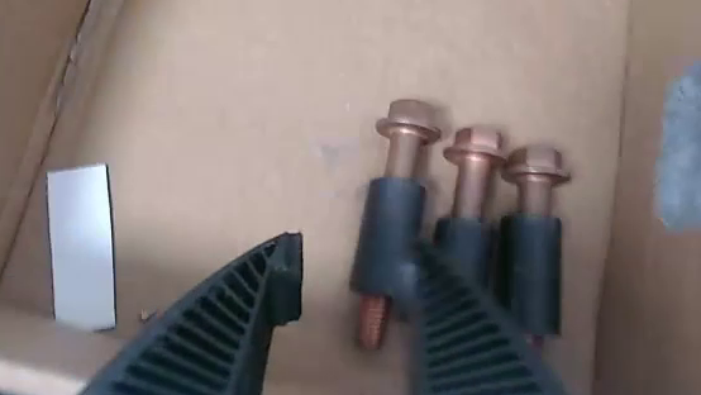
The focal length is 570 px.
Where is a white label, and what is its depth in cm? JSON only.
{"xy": [82, 244], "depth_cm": 17.6}
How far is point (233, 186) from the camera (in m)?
0.183
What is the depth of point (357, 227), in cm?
18.1
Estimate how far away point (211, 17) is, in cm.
19.8
